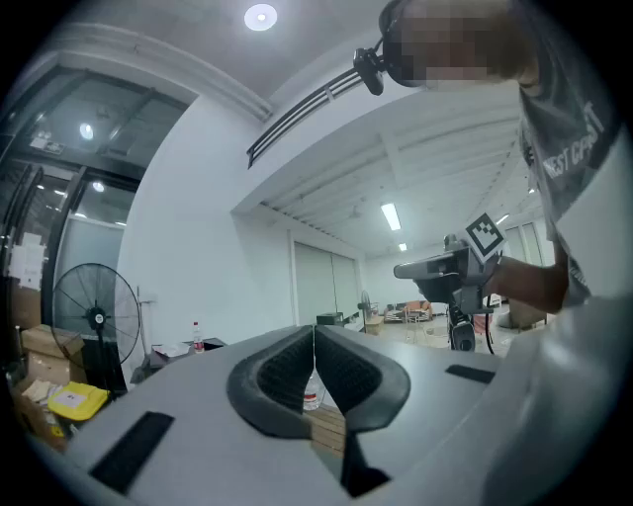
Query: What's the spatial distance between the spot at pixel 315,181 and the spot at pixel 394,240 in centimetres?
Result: 340 cm
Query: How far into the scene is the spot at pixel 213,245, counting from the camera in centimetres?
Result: 158 cm
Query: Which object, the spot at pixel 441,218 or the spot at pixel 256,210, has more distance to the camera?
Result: The spot at pixel 441,218
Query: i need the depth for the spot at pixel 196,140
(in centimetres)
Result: 148 cm
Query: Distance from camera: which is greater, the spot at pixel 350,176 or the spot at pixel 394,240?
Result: The spot at pixel 394,240
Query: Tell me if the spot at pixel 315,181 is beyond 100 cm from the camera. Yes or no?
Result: Yes
